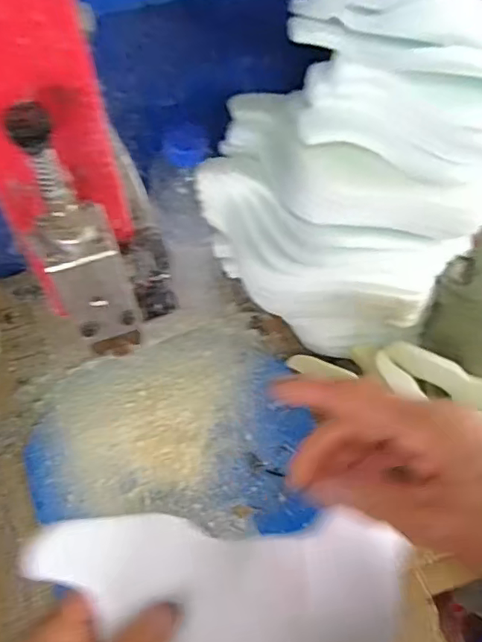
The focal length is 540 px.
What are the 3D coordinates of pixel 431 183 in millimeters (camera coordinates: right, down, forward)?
(156, -103, 478)

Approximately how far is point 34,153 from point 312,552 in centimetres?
26.1

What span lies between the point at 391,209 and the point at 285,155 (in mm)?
100

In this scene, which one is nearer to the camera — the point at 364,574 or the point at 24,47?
the point at 24,47

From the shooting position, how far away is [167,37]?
59.3cm

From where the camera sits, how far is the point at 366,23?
0.451 metres

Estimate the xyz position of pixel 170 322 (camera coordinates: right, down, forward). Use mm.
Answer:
(-81, 10, 653)

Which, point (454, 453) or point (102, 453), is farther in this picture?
point (102, 453)

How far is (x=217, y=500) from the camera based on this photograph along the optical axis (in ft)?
1.677

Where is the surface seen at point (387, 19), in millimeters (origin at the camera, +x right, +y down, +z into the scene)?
(104, -202, 445)

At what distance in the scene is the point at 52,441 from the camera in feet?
1.812

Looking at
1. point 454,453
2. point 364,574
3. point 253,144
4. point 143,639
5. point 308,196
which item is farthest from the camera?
point 253,144

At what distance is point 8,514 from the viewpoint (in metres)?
0.501

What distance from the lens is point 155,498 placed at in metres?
0.511

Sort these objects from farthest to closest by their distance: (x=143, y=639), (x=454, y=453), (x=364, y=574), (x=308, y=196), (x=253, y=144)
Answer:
(x=253, y=144) → (x=308, y=196) → (x=364, y=574) → (x=143, y=639) → (x=454, y=453)

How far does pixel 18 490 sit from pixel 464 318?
0.486 metres

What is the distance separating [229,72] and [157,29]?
0.081 meters

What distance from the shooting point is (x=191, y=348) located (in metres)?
0.623

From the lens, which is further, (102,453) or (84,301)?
(102,453)

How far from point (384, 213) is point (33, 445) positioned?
406 millimetres

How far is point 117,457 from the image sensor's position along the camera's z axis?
21.15 inches

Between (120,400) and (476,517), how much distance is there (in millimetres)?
420

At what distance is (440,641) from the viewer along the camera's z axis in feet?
1.455
